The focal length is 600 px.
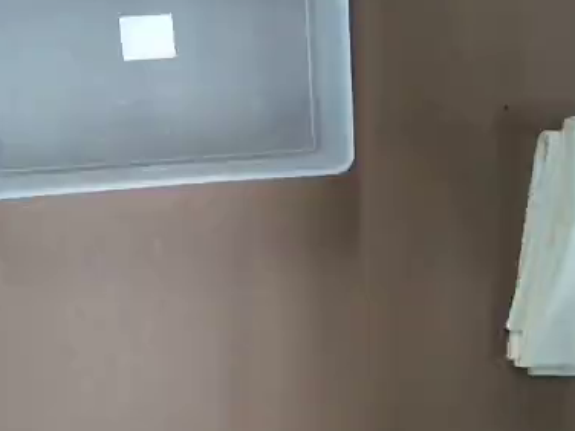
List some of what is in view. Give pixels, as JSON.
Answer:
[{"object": "clear plastic box", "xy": [139, 182]}]

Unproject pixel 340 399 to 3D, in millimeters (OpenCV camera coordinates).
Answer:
(52, 184, 578)

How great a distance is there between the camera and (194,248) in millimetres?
550

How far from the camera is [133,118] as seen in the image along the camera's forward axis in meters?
0.536

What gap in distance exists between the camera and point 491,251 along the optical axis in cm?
57.7

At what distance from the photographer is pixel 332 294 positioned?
56.6 centimetres

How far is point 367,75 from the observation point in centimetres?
54.8

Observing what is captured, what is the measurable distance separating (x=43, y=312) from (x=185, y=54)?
0.269 meters

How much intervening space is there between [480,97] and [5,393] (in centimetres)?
52.6

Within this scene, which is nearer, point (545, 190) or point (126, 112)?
point (126, 112)

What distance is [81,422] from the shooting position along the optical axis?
0.555 meters

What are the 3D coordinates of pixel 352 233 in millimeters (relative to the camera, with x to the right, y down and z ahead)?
(61, 17, 562)

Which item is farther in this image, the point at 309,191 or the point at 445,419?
the point at 445,419

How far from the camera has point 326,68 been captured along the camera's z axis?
50.7 centimetres

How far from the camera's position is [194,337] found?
0.558m

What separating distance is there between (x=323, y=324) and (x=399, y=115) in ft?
0.686

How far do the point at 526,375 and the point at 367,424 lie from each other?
17.0cm
